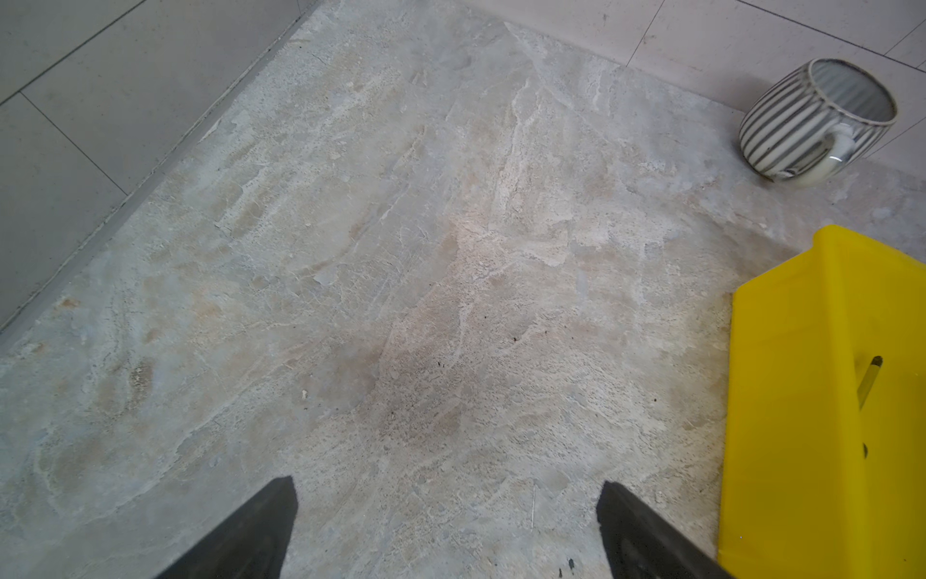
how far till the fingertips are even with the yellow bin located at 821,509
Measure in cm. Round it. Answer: roughly 3 centimetres
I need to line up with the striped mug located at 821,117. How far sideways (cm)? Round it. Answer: right 30 centimetres
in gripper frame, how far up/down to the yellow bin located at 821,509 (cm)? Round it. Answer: down 7 centimetres
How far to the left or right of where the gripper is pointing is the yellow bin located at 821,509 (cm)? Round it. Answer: right 17 centimetres
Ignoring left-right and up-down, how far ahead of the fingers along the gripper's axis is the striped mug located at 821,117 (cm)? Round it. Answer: roughly 24 centimetres
